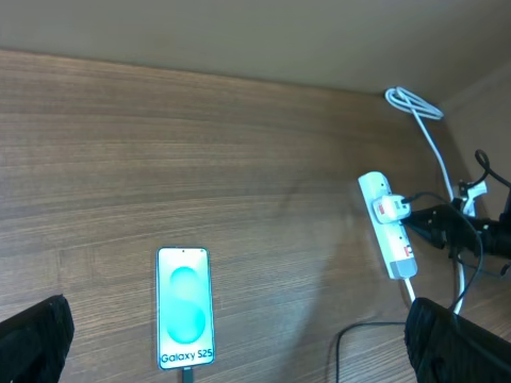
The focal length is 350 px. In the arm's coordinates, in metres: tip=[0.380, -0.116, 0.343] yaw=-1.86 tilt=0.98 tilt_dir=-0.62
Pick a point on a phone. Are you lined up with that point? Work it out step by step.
Phone: pixel (185, 334)
Going straight down, the gripper lands at: (105, 344)
Offset right in the picture ~ 0.091 m
Offset up in the picture ~ 0.013 m
Picture right, in the arm's axes = (cos(yaw), sin(yaw)) = (cos(-1.86), sin(-1.86)) = (-0.285, -0.958)
Picture up, in the arm's axes = (-sin(yaw), cos(yaw)) = (0.958, -0.285)
Move = offset right * picture right + offset up * picture up = 0.091 * (-0.285, -0.958) + 0.013 * (0.958, -0.285) = (-0.013, -0.091) m
New position = tip + move = (0.380, -0.116) + (-0.013, -0.091) = (0.367, -0.207) m
Length of the move = sqrt((-0.013)**2 + (-0.091)**2) = 0.092 m
Lined up (within 0.02 m)? 0.092 >= 0.02, so no
